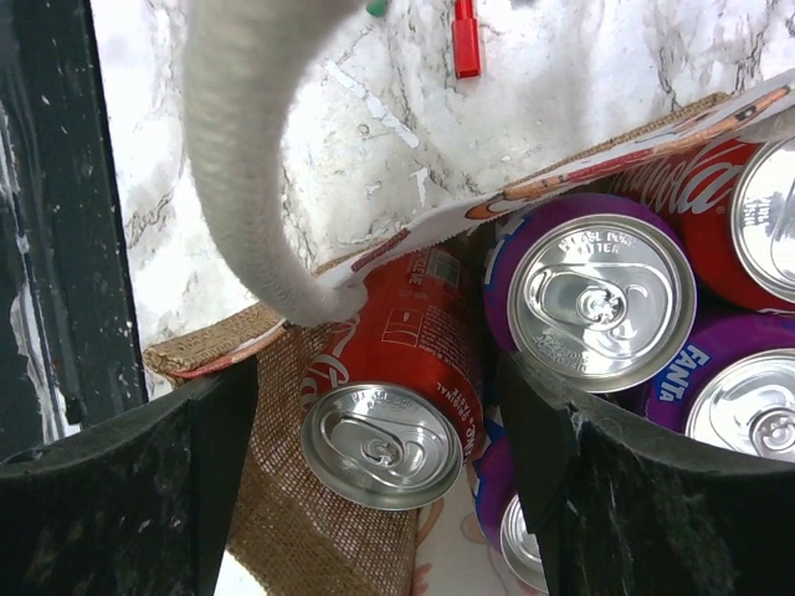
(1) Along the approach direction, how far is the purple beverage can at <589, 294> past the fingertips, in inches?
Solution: ~0.4 inches
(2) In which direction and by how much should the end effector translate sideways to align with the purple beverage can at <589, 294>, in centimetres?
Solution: 6.3 centimetres to the right
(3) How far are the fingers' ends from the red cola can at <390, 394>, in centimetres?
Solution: ~1.4 centimetres
